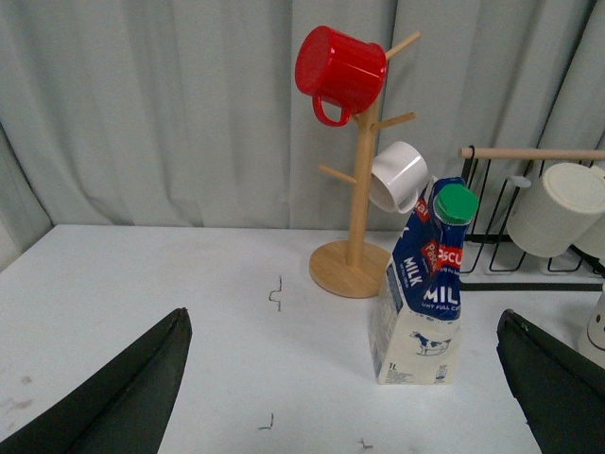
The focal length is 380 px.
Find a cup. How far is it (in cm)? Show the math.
Location: (341, 70)
Edges: (322, 122), (351, 37)
Apparent size = sqrt((351 - 322)**2 + (122 - 37)**2) = 90 px
Physical size ~ 8.2 cm
Distance from the camera = focal length * physical size / apparent size = 380 * 8.2 / 90 = 34.6 cm
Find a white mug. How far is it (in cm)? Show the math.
Location: (400, 172)
Edges: (395, 211), (403, 142)
Apparent size = sqrt((403 - 395)**2 + (211 - 142)**2) = 69 px
Physical size ~ 8.9 cm
Distance from the camera = focal length * physical size / apparent size = 380 * 8.9 / 69 = 49.0 cm
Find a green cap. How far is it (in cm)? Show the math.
Location: (457, 203)
Edges: (441, 190), (470, 218)
Apparent size = sqrt((470 - 441)**2 + (218 - 190)**2) = 40 px
Physical size ~ 3.1 cm
Distance from the camera = focal length * physical size / apparent size = 380 * 3.1 / 40 = 29.4 cm
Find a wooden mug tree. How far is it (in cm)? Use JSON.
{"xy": [347, 269], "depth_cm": 52.3}
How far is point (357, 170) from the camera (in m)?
0.455
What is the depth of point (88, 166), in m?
0.568
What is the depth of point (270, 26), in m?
0.446
